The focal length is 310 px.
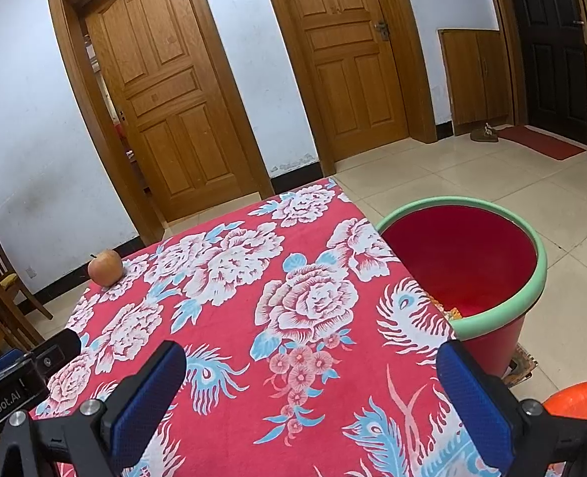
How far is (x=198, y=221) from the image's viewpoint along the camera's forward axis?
211.2 centimetres

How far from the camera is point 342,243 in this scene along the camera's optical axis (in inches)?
15.28

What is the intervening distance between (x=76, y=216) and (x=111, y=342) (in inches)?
75.83

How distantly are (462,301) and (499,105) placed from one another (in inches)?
99.49

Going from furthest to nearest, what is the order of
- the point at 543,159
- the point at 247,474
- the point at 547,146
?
the point at 547,146 → the point at 543,159 → the point at 247,474

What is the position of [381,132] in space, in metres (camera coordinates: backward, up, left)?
(-2.280, 0.857, -0.694)

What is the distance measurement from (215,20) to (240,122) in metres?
0.697

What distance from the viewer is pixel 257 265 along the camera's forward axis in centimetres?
40.4

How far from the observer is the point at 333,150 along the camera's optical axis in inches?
88.27

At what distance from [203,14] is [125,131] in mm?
1019

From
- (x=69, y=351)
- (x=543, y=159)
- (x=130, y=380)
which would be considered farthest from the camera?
(x=543, y=159)

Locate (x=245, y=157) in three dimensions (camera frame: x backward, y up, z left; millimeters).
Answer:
(-2045, 559, 330)

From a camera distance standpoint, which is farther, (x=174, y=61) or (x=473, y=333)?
(x=174, y=61)

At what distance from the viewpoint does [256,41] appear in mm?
1575

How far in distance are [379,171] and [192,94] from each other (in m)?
1.367

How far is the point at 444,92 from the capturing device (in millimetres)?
1982

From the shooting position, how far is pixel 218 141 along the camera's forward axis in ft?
6.647

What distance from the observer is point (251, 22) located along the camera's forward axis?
1.510 metres

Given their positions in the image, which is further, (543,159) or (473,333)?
(543,159)

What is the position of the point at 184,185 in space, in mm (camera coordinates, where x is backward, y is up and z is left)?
(-2170, 402, 816)

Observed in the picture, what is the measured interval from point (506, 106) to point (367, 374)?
2.911 metres

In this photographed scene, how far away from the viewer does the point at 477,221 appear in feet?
1.288
